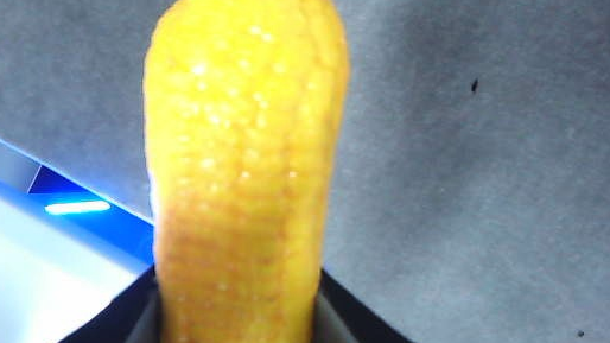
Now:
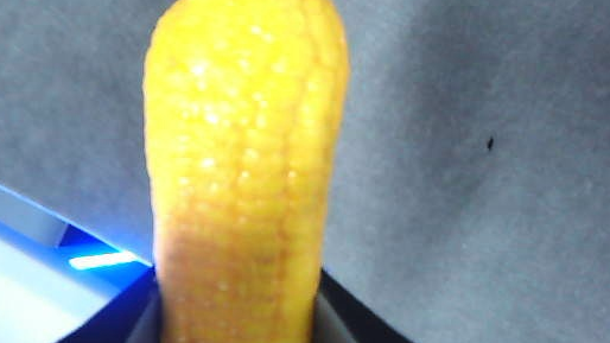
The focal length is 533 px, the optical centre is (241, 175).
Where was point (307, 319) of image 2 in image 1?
on the gripper
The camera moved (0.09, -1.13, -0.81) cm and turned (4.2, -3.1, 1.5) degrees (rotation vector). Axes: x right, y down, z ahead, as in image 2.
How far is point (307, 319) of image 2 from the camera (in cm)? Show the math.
Same point in image 1: it moves with the camera, so can't triangulate
Estimated depth ~ 11.1 cm
